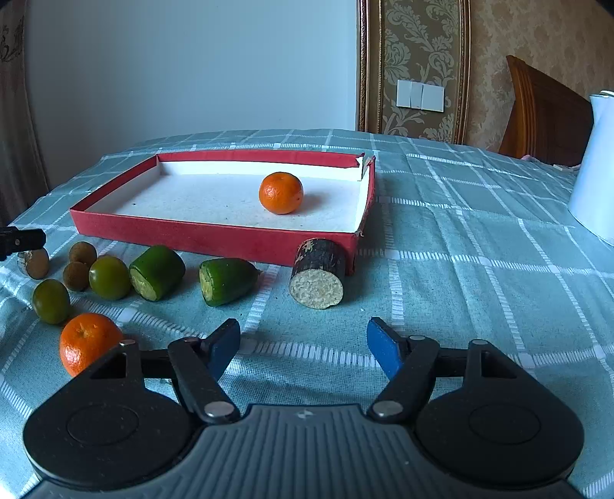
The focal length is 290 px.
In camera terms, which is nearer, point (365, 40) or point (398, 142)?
point (398, 142)

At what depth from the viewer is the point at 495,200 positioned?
331mm

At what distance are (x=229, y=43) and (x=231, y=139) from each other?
0.42 metres

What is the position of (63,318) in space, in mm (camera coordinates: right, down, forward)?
(-184, 48, 158)

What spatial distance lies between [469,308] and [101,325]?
0.776ft

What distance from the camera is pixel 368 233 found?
0.842 feet

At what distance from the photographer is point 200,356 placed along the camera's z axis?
0.09m

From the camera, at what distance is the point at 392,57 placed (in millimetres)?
685

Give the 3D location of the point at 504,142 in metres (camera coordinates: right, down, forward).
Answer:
(0.800, -0.453, 0.879)

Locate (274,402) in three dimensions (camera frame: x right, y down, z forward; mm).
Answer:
(-15, 73, 130)

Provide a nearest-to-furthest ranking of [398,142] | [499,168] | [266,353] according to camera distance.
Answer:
[266,353]
[499,168]
[398,142]

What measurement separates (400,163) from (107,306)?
437 millimetres

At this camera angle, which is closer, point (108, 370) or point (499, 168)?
point (108, 370)

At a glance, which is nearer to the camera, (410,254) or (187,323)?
(187,323)

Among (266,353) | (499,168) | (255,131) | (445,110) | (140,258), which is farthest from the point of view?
(445,110)

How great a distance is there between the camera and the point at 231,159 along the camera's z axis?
37.3cm

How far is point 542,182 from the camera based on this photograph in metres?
0.43

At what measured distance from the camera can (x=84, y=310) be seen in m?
0.17

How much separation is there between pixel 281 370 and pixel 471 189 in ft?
1.21

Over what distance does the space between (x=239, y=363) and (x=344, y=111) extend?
89.9 centimetres

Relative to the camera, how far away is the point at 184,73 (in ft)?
2.38

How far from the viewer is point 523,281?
0.20 metres

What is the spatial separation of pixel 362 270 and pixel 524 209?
29.3 centimetres
